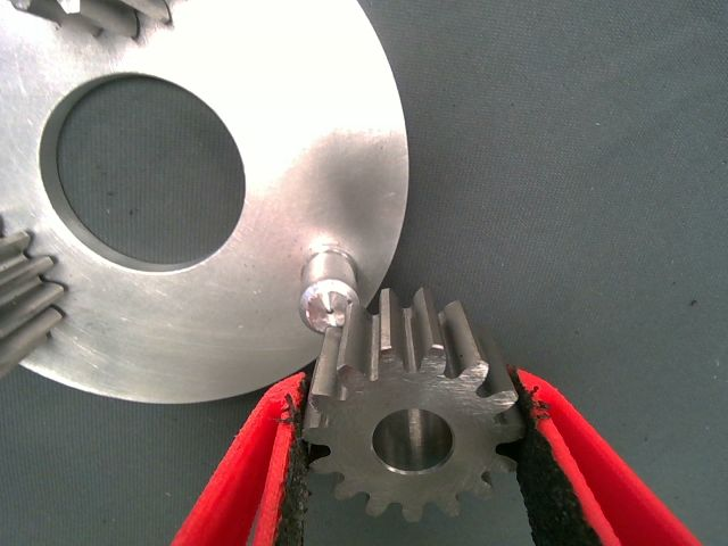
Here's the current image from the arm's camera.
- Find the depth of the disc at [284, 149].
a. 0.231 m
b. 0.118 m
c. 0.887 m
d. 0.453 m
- b. 0.118 m
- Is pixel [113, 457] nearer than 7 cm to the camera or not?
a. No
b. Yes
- a. No
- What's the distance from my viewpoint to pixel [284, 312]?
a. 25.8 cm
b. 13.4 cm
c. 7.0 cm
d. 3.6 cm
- b. 13.4 cm
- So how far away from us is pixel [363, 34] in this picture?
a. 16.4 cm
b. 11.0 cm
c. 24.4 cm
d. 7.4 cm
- b. 11.0 cm
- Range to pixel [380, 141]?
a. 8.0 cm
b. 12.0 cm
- b. 12.0 cm
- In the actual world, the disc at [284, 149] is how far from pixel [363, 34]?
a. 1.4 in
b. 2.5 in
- a. 1.4 in
